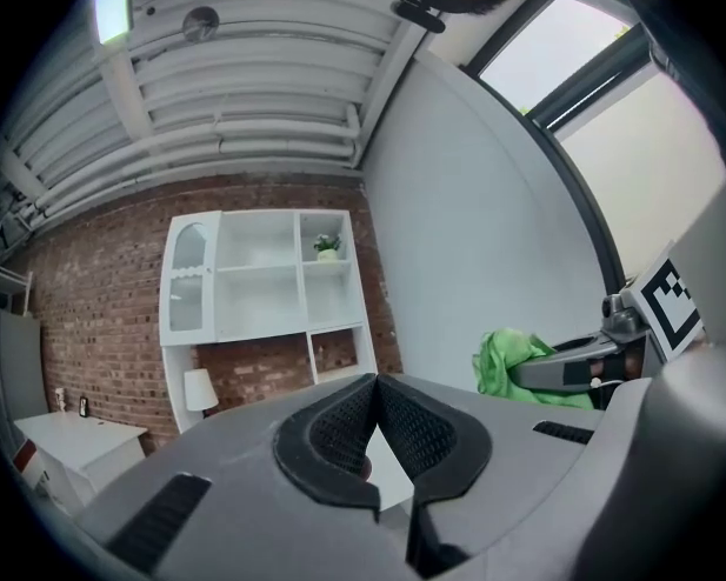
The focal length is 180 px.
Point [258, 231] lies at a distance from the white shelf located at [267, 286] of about 339 mm.
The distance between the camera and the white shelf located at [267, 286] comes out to 975 mm.
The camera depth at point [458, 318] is 759 mm.
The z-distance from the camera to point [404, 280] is 1114 mm.
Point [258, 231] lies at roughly 950 mm from the camera.
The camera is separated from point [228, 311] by 807 mm.
